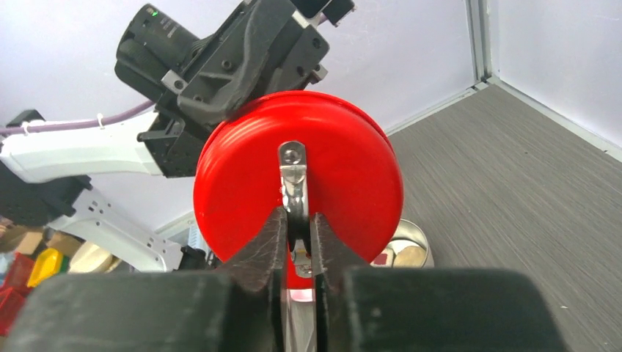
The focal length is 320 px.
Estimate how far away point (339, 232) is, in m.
0.155
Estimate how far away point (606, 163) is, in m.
0.495
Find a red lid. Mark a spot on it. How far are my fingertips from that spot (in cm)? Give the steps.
Where the fingertips would meet: pixel (300, 218), depth ≈ 14.9 cm
Red lid: pixel (353, 172), depth ≈ 14.3 cm
Ahead = object depth - fingertip depth = 14.3 - 14.9 = -0.6 cm
Right of the fingertips ≈ 2.4 cm
Down from the fingertips ≈ -2.1 cm
Distance = √(ahead² + right² + down²) = √((-0.6)² + 2.4² + (-2.1)²) = 3.2 cm
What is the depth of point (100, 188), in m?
0.796
